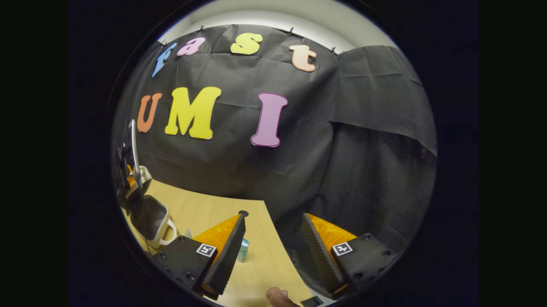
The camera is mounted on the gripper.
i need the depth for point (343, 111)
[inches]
29.0 in
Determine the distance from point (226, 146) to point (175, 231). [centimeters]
51.5 cm
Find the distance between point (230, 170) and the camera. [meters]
0.684 m
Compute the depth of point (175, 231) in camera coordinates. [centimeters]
31.5 cm
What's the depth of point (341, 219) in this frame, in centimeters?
68.7 cm
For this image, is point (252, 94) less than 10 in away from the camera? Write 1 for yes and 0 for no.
0
